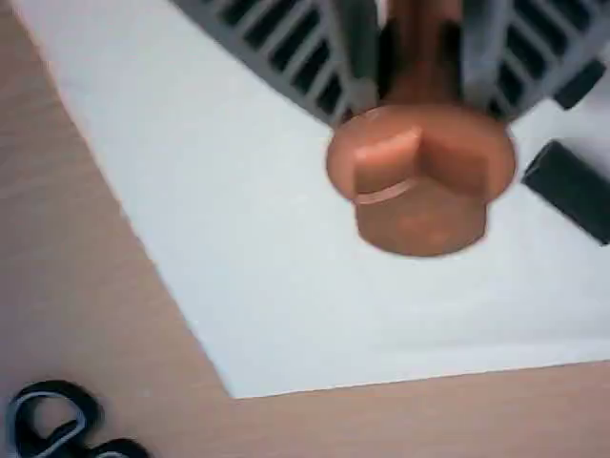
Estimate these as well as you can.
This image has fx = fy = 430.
depth of the surface at (32, 392): 211 millimetres.
depth of the surface at (179, 265): 245 millimetres.
depth of the surface at (40, 378): 217 millimetres.
depth of the surface at (45, 414): 213 millimetres.
depth of the surface at (58, 386): 216 millimetres.
depth of the surface at (101, 389): 225 millimetres.
the surface at (28, 375) observed depth: 216 millimetres.
